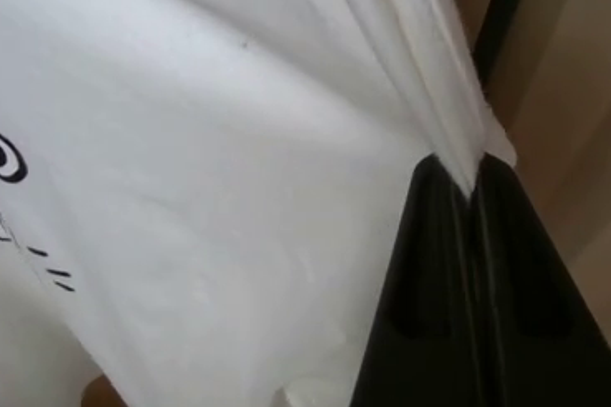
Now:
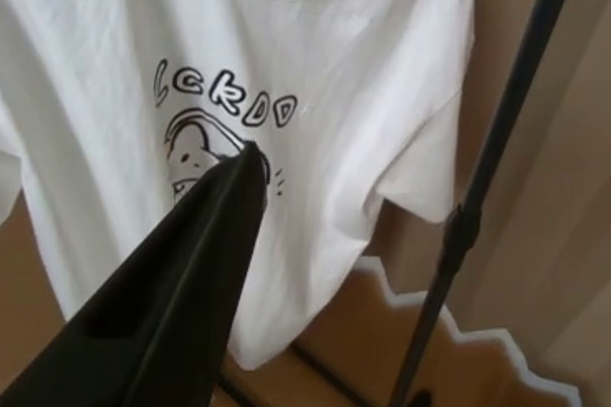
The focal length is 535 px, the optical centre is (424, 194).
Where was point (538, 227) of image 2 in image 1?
[535, 163]
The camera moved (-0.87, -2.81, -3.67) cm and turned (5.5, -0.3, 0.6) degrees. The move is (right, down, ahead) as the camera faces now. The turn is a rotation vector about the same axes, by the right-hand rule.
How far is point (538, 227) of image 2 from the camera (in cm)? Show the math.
Same point in image 1: (535, 163)
Lens distortion: small
Corrected for the turn = (535, 163) rotated by (-5.5, 0.3, -0.6) degrees = (538, 213)
Disparity in y = 213 - 227 = -14 px
Pixels from centre = 213 - 194 = 19 px
Depth = (focal length * move down - pixels from centre * move ahead) / disparity = (535 * (-2.81) - 19 * (-3.67)) / (-14) = (-1503.35 - (-69.73)) / (-14) = -1433.62 / (-14) = 102.4 cm
